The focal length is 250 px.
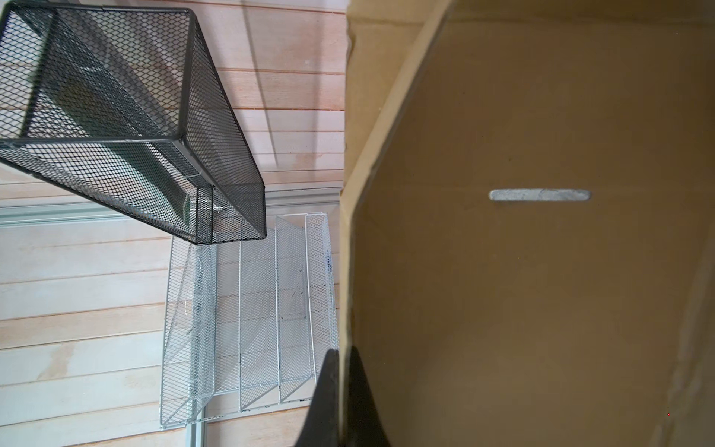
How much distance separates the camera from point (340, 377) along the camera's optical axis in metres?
0.076

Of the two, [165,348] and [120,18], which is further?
[165,348]

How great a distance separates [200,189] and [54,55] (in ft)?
0.953

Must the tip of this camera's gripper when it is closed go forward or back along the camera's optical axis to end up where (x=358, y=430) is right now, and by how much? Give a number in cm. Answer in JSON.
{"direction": "back", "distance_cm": 3.5}

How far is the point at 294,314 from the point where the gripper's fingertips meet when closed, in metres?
0.519

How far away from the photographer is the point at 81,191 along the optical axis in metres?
0.232

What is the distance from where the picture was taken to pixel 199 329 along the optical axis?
0.531m

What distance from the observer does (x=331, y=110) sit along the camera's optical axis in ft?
1.278

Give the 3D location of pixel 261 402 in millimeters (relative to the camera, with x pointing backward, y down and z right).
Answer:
(-543, 373, -169)

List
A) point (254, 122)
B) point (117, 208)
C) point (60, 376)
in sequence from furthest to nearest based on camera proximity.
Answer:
point (60, 376) > point (254, 122) > point (117, 208)

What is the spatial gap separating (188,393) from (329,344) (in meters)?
0.286

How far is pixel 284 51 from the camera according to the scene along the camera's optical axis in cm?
29.3

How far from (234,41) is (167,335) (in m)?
0.430

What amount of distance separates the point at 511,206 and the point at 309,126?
33.9cm

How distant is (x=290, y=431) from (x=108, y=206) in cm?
54.4

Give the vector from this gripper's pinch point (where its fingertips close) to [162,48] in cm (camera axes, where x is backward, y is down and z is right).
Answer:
(-10.2, -17.6, -13.8)

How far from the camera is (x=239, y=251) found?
1.972 feet

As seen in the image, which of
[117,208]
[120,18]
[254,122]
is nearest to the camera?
[120,18]

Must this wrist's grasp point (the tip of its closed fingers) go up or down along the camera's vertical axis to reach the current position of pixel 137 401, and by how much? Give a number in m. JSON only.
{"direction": "down", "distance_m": 0.310}

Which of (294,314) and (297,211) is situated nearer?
(294,314)

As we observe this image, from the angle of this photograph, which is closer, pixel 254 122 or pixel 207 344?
pixel 254 122

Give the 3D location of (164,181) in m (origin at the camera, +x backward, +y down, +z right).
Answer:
(-0.324, -0.046, -0.228)

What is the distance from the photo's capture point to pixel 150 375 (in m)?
0.538

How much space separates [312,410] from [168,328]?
0.473 metres

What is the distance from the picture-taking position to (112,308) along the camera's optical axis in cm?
55.6

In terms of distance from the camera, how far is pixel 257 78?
32.5 cm

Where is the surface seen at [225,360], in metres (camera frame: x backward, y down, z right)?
(-0.543, 0.288, -0.249)
